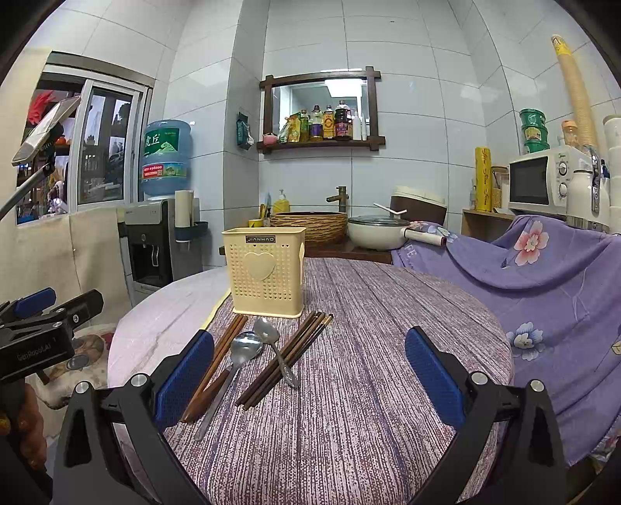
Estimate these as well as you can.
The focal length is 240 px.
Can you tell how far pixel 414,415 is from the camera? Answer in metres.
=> About 0.193 metres from the camera.
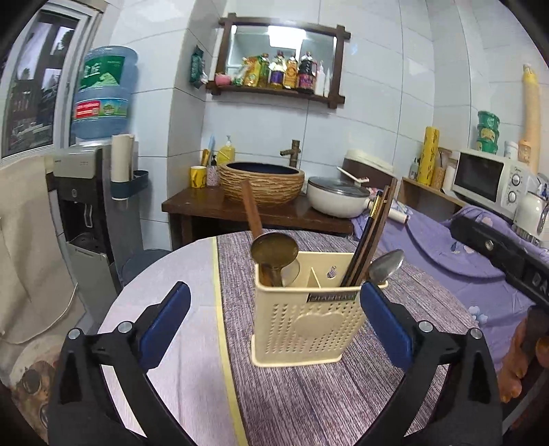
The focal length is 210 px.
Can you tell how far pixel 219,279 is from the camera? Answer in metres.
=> About 0.409 metres from the camera.
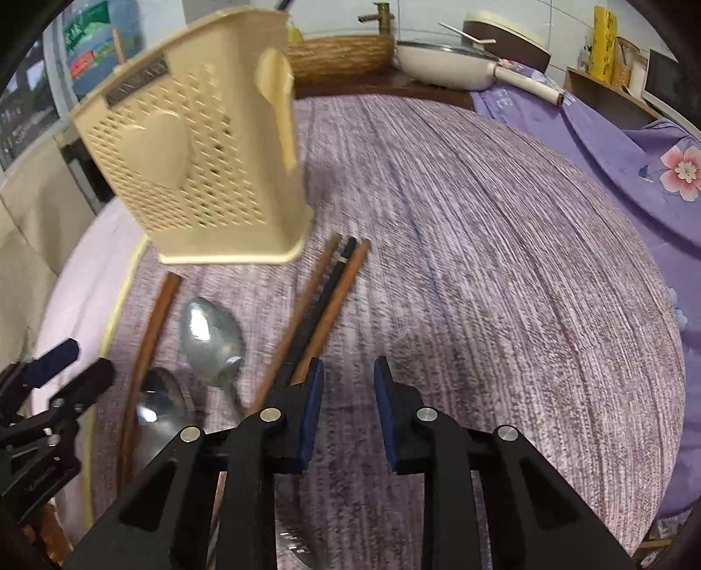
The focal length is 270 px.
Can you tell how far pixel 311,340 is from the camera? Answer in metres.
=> About 0.142 metres from the camera.
